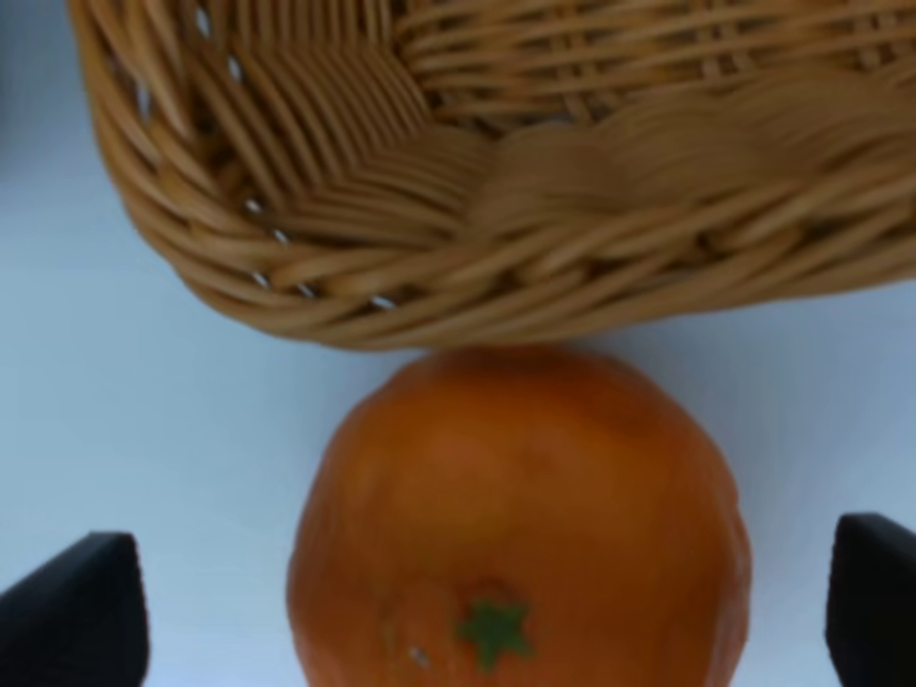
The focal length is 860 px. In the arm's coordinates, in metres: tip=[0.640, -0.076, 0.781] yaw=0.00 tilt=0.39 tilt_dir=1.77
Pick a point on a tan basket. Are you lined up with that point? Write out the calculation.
Tan basket: at (358, 172)
Spot straight below the gripper: (489, 570)
Error right in the image ≈ -0.020 m
Error up in the image ≈ 0.057 m
Image right, in the arm's axes = (cos(yaw), sin(yaw)) = (cos(0.00), sin(0.00)) = (1.000, 0.000)
Image up, in the arm's axes = (-sin(yaw), cos(yaw)) = (0.000, 1.000)
Move = error right * image right + error up * image up = -0.020 * (1.000, 0.000) + 0.057 * (0.000, 1.000) = (-0.020, 0.057) m
Target = tip + move = (0.640, -0.076) + (-0.020, 0.057) = (0.620, -0.019) m
Length of the move = sqrt((-0.020)^2 + 0.057^2) = 0.060 m
Lined up (within 0.02 m)? 0.060 >= 0.02, so no
